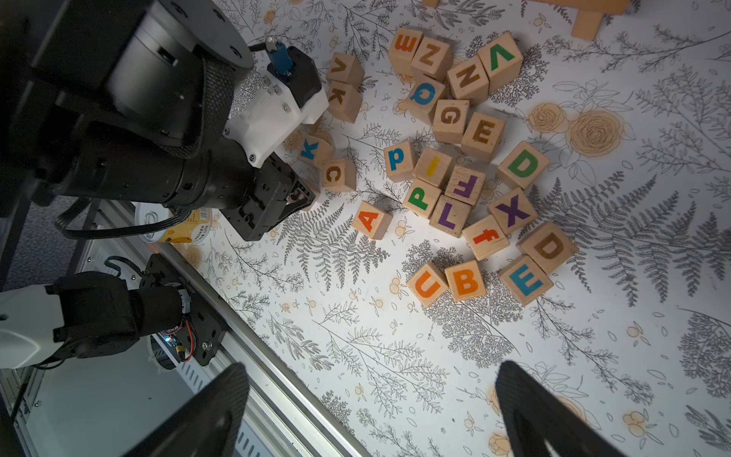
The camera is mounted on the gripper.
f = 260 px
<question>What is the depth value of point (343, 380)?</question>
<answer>Roughly 30.0 cm.</answer>
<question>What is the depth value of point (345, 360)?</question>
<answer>Roughly 30.1 cm.</answer>
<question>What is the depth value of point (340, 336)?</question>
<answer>Roughly 30.5 cm.</answer>
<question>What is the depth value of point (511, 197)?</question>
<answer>Roughly 22.2 cm.</answer>
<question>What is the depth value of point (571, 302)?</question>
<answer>Roughly 22.5 cm.</answer>
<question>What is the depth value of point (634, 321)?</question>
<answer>Roughly 20.9 cm.</answer>
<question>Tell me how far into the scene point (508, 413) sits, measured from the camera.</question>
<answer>Depth: 9.3 cm.</answer>
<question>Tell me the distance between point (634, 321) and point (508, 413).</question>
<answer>It's about 20.4 cm.</answer>
